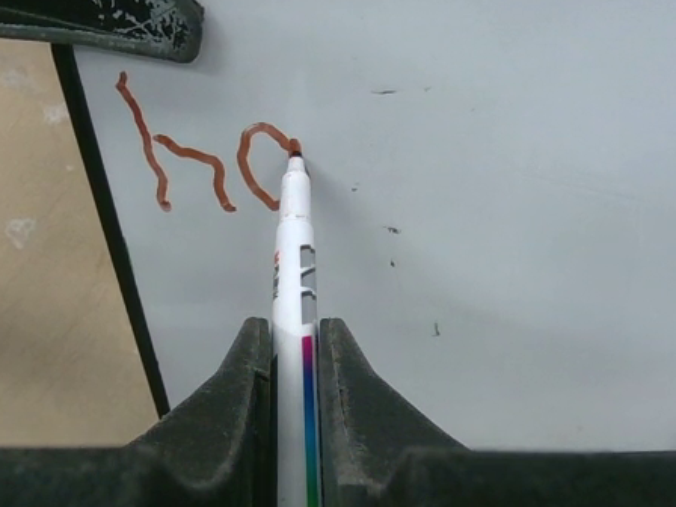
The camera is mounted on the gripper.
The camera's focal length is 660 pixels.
I need to know if the spot at column 83, row 424 is closer than 60 cm to the camera. (Y/N)
Y.
I need to know if the spot at column 497, row 74 is closer than 41 cm to the camera. (Y/N)
Y.
I need to know if the spot at column 296, row 178 is closer than 26 cm to the camera. (Y/N)
Y.
I need to know if the spot at column 196, row 52 is closer than 30 cm to the camera. (Y/N)
Y.
I need to know if the spot at column 370, row 204 is closer than 10 cm to the camera. (Y/N)
N.
I need to know if the spot at column 305, row 178 is closer than 9 cm to the camera. (Y/N)
N.
The spot at column 661, row 290 is less than 40 cm from camera, true? (Y/N)
Y.
